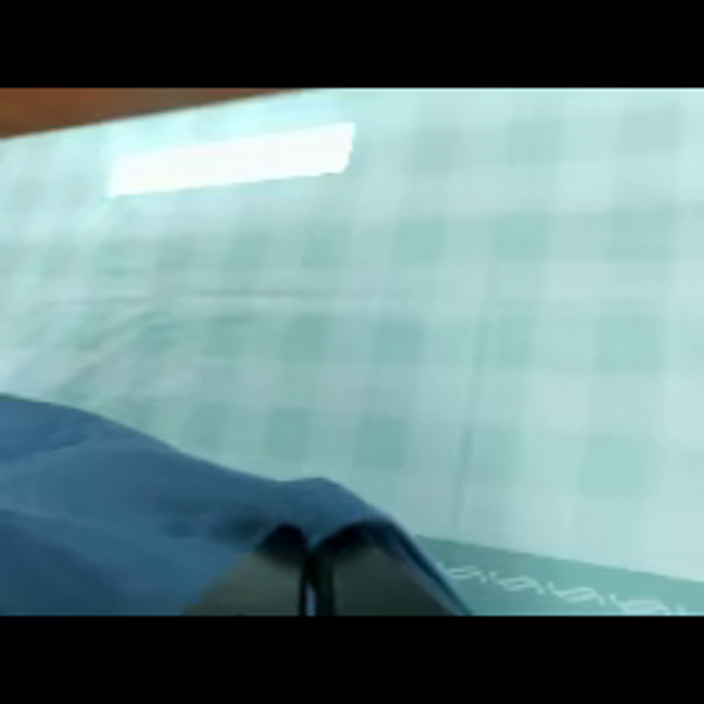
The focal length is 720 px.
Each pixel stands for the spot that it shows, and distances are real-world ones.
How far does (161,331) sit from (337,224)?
18.4cm

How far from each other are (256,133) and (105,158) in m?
0.183

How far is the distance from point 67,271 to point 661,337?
1.795 ft

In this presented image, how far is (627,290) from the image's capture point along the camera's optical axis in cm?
46.7

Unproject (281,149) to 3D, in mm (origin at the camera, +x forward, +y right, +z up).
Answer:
(639, -22, 215)

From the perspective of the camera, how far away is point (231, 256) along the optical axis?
0.631 meters

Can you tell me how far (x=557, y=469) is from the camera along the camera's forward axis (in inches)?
17.72

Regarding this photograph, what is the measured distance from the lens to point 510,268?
0.509m

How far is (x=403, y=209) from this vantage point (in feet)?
1.844

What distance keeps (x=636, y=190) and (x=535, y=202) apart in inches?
2.55

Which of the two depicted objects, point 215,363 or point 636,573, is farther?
point 215,363

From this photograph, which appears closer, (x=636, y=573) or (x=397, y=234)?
(x=636, y=573)

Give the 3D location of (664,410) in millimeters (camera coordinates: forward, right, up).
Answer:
(434, 215, -11)

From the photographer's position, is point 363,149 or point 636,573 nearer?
point 636,573

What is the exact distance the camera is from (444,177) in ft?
1.815

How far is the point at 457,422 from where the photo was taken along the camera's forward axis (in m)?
0.491

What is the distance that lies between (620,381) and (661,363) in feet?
0.084

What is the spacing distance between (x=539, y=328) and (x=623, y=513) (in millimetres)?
133

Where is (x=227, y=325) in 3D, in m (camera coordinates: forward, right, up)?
(0.611, -0.066, 0.056)

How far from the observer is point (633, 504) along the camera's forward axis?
42.3cm

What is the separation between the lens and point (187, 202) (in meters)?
0.674
